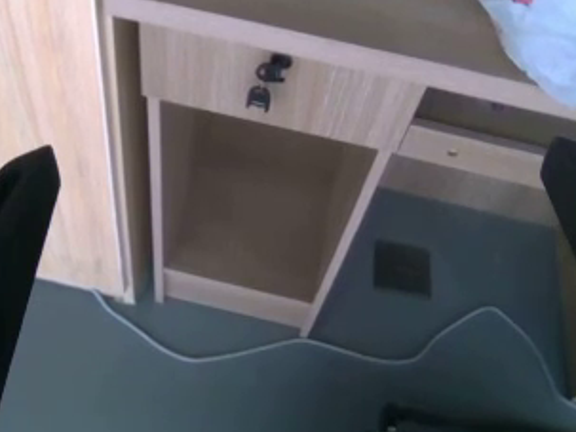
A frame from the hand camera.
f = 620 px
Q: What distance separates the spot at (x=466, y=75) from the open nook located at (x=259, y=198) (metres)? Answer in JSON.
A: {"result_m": 0.623}
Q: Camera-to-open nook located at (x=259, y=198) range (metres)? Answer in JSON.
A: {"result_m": 1.162}
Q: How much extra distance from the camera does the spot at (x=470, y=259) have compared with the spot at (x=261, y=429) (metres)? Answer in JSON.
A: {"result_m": 0.238}
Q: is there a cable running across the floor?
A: Yes, a thin pale cable runs along the floor in front of the desk.
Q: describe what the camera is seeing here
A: A light wood-look desk with a drawer that has keys hanging from its lock, an empty open compartment below it, a pale cable on the grey-blue floor, a whitish plastic bag on top at the upper right, and dark gripper fingers at both sides.
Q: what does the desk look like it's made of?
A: It looks like light wood or wood-grain laminate board.
